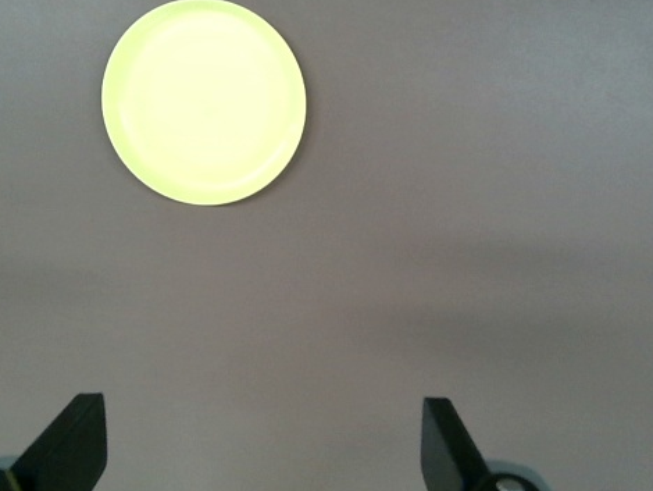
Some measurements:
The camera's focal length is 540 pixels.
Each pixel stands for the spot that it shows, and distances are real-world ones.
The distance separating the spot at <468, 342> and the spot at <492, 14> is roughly 33 cm.
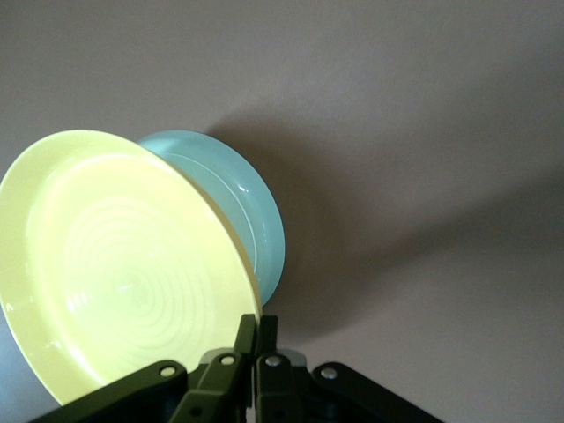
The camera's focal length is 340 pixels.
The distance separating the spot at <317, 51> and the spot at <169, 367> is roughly 21 cm.
